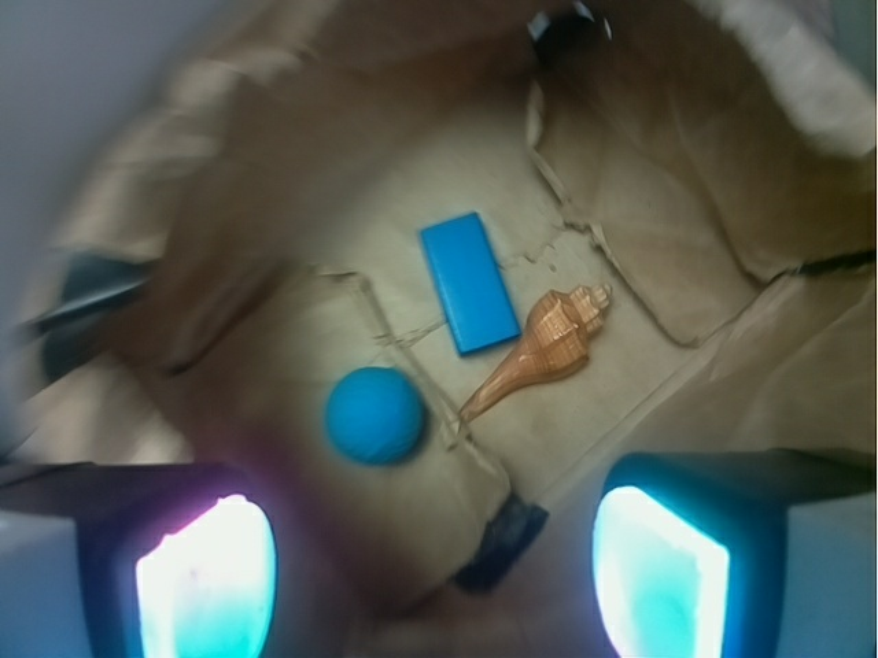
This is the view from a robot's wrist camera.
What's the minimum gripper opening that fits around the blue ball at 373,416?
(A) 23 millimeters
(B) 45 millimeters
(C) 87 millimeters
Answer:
B
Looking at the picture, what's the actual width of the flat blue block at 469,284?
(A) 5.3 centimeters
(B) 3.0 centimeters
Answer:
B
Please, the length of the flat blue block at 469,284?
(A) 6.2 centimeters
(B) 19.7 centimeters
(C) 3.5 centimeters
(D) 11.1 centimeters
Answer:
A
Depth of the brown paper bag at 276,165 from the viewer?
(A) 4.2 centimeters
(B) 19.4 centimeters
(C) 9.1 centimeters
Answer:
B
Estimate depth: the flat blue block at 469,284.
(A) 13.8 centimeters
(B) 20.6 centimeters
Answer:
B
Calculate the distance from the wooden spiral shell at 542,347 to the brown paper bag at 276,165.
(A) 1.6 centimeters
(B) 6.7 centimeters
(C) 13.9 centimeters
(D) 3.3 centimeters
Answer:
C
